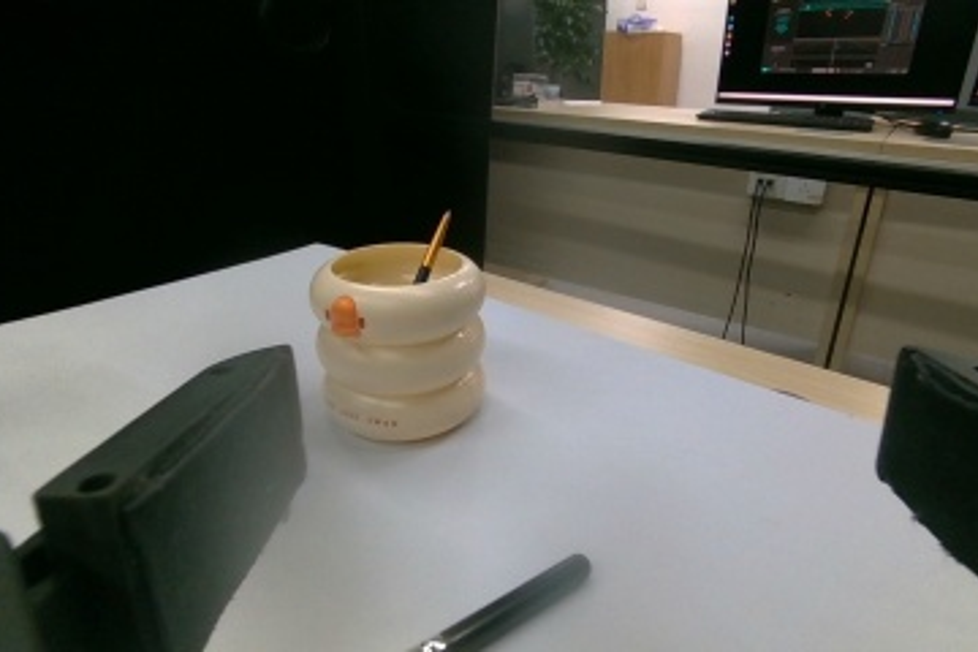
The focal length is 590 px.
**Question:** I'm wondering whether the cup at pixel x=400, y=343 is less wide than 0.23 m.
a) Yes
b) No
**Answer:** a) Yes

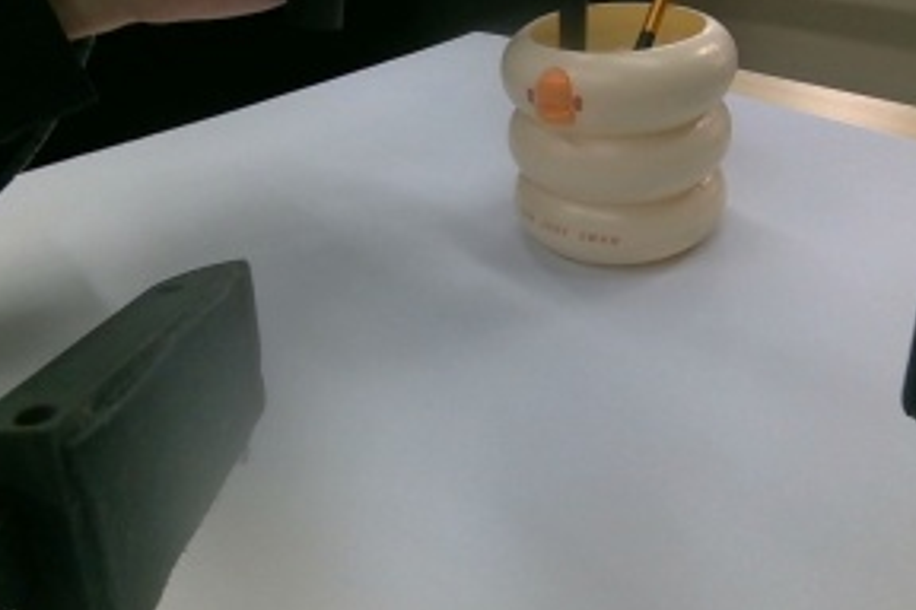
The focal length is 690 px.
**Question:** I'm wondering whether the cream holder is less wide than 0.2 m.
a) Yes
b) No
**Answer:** a) Yes

